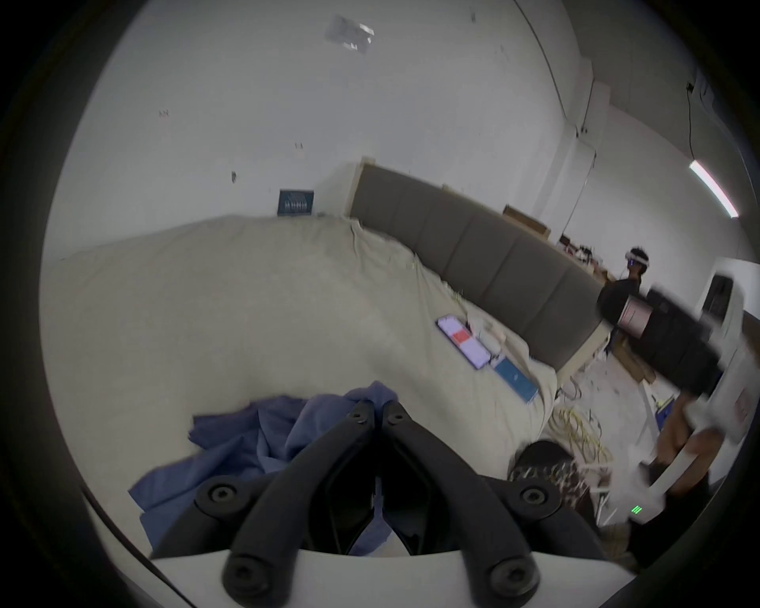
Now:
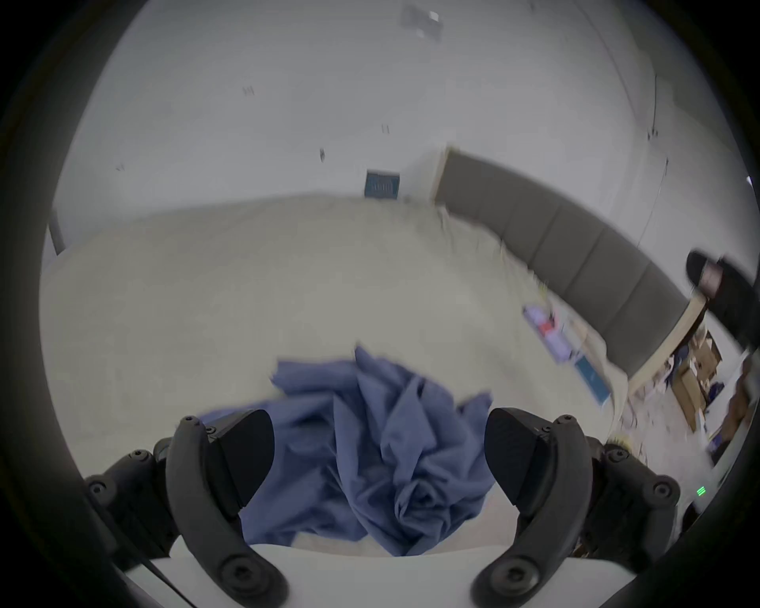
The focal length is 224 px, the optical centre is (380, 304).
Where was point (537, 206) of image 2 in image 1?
[448, 216]
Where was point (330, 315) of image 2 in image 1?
[236, 359]
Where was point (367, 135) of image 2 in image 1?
[279, 153]
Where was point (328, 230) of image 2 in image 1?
[237, 260]
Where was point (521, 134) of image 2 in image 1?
[440, 141]
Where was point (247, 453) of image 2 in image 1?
on the gripper
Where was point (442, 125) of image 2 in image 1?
[358, 138]
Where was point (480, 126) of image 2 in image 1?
[397, 136]
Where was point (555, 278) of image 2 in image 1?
[470, 286]
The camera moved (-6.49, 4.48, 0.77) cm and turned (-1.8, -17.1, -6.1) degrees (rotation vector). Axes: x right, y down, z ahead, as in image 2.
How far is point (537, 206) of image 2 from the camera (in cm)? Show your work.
Match in image 1: (448, 216)
Lens distortion: too large to triangulate
Estimated depth ≈ 58.4 cm
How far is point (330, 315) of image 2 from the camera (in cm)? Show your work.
Match in image 1: (236, 359)
Lens distortion: too large to triangulate
Estimated depth ≈ 39.6 cm
